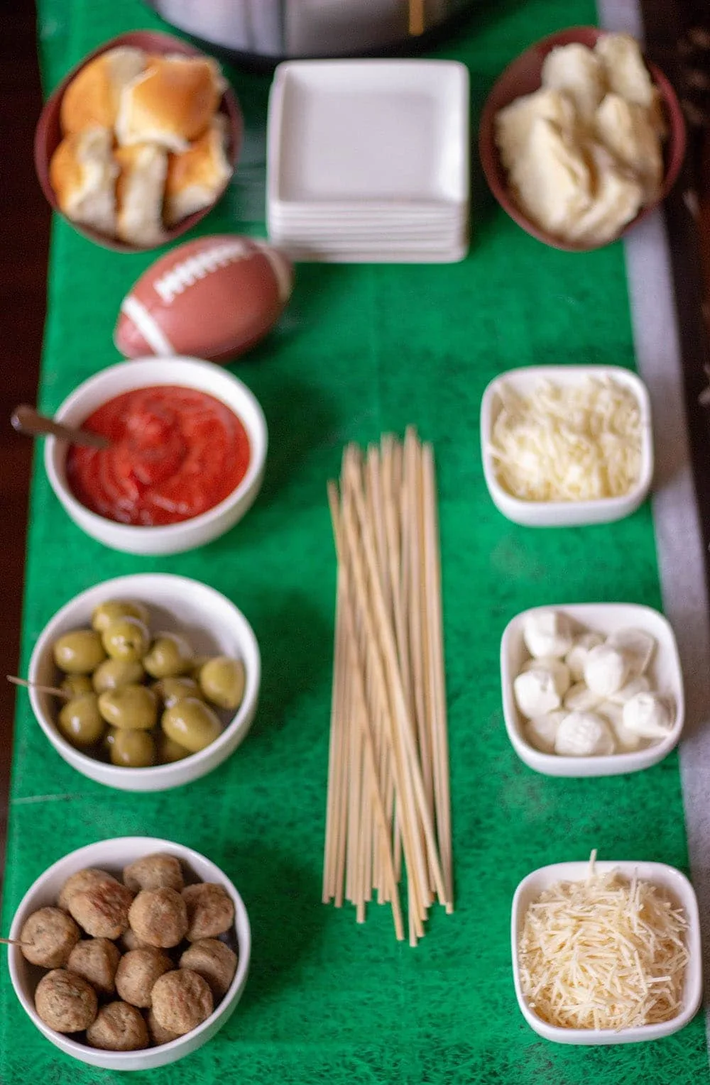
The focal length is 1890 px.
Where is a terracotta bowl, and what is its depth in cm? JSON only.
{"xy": [531, 82], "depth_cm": 118.5}
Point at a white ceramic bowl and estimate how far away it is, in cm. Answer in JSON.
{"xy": [114, 865], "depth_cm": 95.7}
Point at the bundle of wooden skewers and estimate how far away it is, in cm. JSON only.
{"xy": [388, 688], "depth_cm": 103.4}
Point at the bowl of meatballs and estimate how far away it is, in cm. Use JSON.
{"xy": [129, 951], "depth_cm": 91.7}
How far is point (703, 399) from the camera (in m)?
1.132
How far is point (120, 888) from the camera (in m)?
0.931
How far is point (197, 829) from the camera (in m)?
1.002
